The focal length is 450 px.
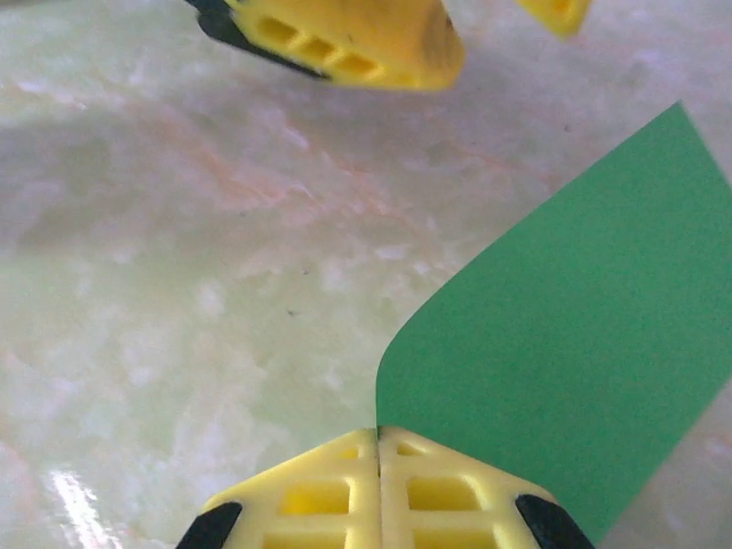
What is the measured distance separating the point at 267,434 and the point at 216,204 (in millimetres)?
109

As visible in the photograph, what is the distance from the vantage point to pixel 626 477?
153 millimetres

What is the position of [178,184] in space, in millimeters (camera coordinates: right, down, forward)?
(-92, -44, 214)

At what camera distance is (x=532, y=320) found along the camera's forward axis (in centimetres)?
17.9

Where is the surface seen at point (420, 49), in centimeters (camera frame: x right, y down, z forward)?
(1.4, -6.2, 12.1)

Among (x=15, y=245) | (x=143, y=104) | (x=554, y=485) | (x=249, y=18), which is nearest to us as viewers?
(x=249, y=18)

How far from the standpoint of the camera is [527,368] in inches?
6.64

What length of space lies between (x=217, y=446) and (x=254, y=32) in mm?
131

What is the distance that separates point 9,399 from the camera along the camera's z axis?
162 millimetres

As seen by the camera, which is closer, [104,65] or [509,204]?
[509,204]

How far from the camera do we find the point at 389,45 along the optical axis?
4.53 inches

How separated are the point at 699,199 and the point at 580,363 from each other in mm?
116

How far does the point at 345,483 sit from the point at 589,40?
0.310m

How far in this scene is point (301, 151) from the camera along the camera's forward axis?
225 millimetres

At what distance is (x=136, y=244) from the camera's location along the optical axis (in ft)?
0.645

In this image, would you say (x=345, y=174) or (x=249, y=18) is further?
(x=345, y=174)

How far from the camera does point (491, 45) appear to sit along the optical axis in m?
0.273

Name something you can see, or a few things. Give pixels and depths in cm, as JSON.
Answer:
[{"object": "sheet", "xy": [571, 309], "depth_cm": 18.2}]
